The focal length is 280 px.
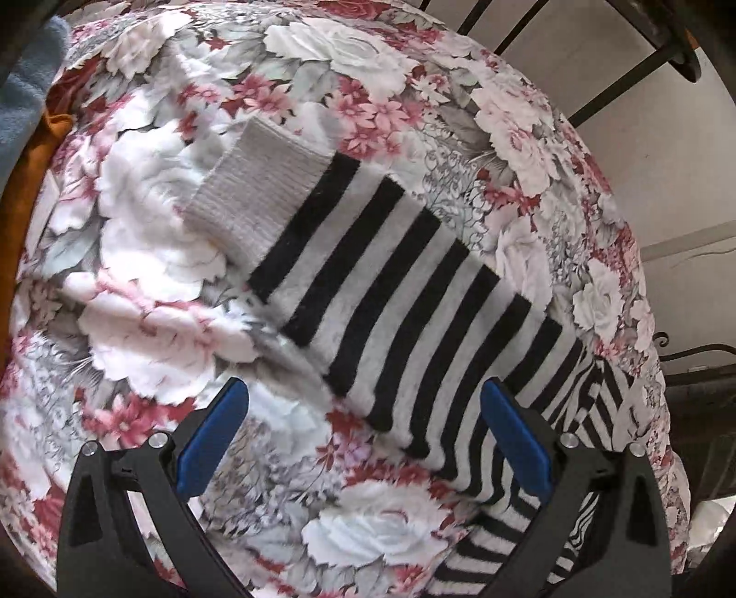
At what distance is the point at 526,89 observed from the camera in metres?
0.172

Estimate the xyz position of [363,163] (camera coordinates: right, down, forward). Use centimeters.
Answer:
(0.1, -5.7, 11.0)

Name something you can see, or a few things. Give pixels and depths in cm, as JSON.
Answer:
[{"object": "floral bedspread", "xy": [359, 101], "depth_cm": 11.1}, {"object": "grey ribbed cuff", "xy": [258, 193], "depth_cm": 10.1}, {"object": "small black-and-white striped sweater", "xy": [405, 313], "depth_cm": 11.8}]

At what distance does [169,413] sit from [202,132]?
0.121 m

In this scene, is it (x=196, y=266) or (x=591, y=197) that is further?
(x=591, y=197)

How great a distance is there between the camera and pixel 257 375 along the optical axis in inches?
4.34

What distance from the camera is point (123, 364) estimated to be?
0.281 ft

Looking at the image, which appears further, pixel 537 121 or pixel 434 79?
pixel 537 121

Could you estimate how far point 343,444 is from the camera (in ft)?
0.389

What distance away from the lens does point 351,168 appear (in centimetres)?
10.9

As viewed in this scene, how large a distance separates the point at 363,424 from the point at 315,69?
0.568 feet

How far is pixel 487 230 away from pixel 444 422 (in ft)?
0.338

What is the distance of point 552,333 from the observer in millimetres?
124

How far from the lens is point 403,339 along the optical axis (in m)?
0.118

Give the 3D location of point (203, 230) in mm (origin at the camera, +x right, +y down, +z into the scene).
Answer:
(-63, -27, 99)

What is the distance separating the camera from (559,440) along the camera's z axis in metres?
0.059

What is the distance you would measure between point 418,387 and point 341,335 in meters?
0.042

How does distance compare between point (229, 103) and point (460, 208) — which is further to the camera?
point (460, 208)
